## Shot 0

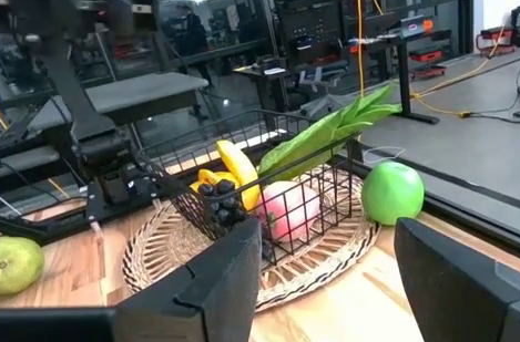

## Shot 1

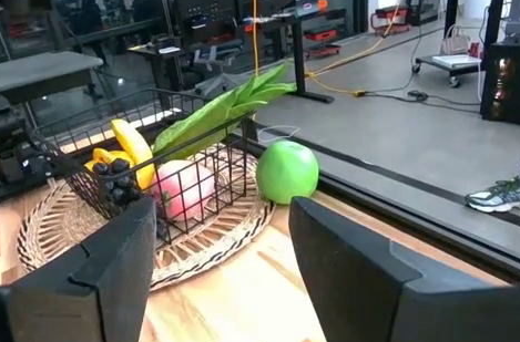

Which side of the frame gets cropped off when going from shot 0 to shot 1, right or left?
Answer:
Left.
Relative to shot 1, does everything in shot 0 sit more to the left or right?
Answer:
Right.
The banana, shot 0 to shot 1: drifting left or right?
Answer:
Left.
